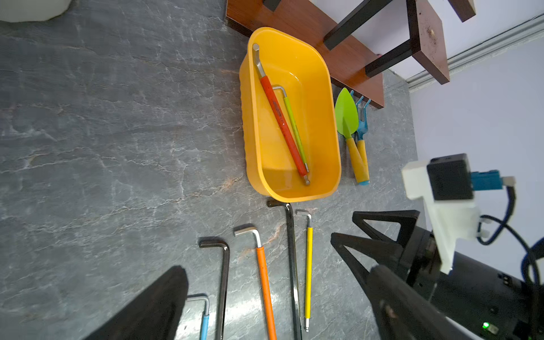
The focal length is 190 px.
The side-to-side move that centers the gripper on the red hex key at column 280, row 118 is 1 centimeter to the right.
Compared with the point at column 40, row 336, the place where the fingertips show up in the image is higher.
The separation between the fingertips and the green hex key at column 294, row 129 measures 29 centimeters.
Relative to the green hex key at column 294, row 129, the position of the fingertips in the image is lower.
